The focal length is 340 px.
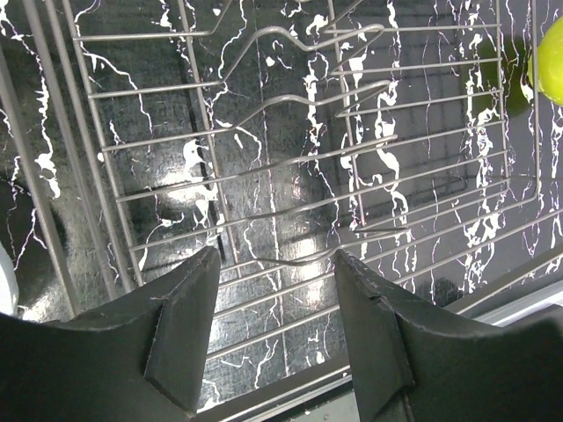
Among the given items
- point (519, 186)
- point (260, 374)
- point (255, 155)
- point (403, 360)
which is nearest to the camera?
point (403, 360)

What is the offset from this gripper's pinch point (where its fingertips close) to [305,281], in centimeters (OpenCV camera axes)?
(1.9, 3.0, 10.3)

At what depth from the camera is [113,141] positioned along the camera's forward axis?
21.6cm

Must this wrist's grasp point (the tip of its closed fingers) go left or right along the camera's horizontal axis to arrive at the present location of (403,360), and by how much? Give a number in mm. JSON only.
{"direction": "right", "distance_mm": 28}

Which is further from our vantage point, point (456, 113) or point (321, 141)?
point (456, 113)

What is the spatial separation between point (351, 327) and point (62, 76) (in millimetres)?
212

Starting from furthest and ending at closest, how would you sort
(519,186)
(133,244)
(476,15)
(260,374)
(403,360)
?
(519,186) → (476,15) → (260,374) → (133,244) → (403,360)

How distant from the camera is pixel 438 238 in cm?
35.2

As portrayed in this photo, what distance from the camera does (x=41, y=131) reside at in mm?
199

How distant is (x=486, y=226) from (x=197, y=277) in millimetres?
375

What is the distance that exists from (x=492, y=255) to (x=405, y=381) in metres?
0.390

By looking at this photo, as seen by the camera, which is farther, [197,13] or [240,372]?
[240,372]

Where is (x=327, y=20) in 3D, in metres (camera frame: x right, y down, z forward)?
(0.036, -0.155, 0.273)

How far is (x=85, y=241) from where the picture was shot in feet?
0.703

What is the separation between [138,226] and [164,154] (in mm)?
51

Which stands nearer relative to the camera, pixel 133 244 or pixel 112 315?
pixel 112 315

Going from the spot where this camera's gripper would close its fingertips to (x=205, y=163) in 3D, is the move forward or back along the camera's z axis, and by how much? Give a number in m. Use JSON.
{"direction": "forward", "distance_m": 0.093}

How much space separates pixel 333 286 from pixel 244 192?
0.383 ft

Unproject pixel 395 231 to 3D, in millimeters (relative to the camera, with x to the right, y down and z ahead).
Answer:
(91, 14, 278)

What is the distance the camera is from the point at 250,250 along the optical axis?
263mm

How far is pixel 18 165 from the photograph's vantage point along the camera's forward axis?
0.196m

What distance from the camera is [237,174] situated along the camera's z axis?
226 millimetres

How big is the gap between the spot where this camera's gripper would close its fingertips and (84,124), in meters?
0.119

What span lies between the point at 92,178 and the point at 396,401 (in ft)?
0.682

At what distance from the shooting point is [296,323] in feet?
0.812

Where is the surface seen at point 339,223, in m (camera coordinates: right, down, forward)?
(0.049, 0.008, 0.297)

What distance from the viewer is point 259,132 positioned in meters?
0.257
